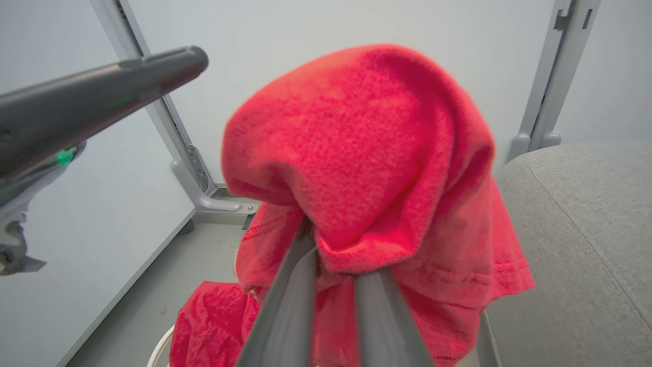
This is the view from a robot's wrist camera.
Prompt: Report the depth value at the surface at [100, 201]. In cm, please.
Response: 53.3

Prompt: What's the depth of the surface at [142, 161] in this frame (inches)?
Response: 24.7

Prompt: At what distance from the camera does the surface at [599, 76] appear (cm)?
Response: 50.8

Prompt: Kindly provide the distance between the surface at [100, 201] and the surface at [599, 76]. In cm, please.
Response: 111.8

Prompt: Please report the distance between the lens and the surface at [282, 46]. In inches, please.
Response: 23.7

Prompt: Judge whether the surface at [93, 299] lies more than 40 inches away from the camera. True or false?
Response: False

